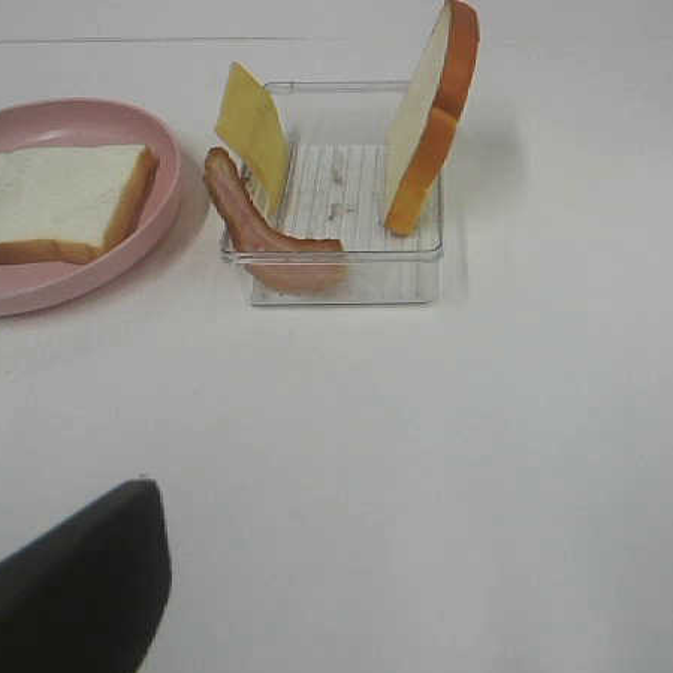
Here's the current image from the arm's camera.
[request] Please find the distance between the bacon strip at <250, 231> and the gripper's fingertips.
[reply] 36.6 centimetres
